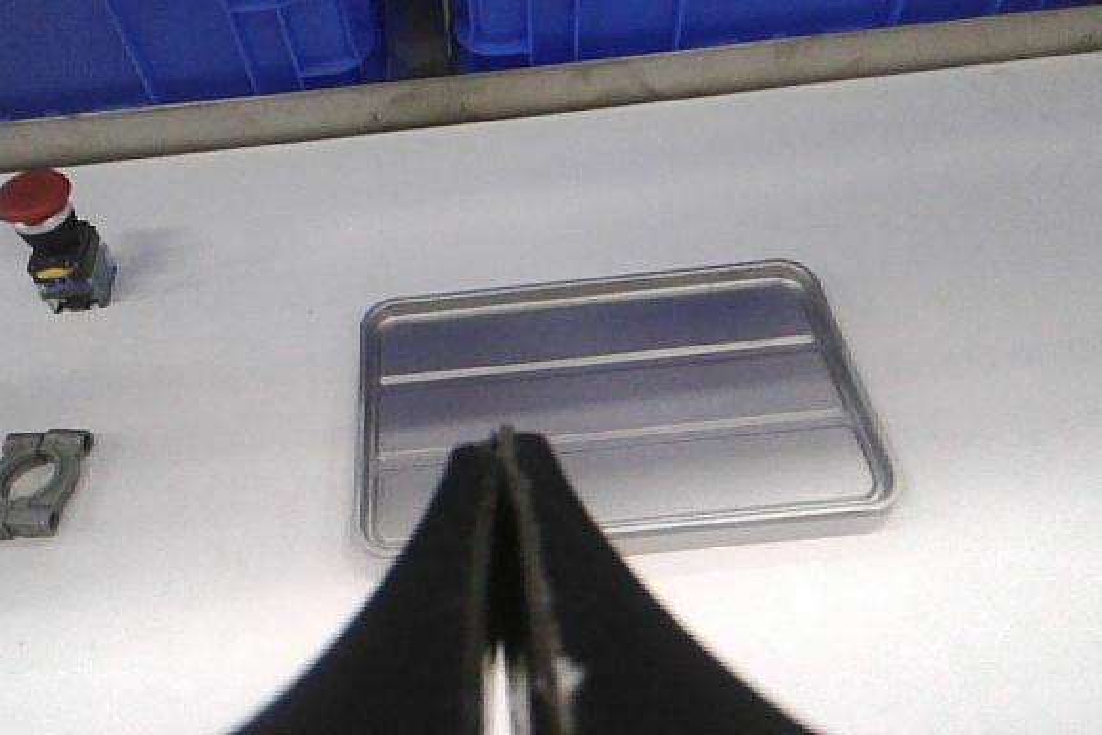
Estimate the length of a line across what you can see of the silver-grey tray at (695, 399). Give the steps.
Real span ≈ 23.1 cm
Edges: (361, 440), (862, 390)
Span in the image = √((862 - 361)² + (440 - 390)²) = 503 px
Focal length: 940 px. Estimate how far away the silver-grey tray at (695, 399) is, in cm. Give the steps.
Depth = focal length · real span / span in the image = 940 · 23.1 / 503 = 43.2 cm
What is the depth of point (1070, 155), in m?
0.539
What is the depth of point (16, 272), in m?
0.544
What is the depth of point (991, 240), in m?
0.500
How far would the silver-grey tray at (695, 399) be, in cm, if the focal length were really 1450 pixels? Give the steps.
Depth = focal length · real span / span in the image = 1450 · 23.1 / 503 = 66.6 cm
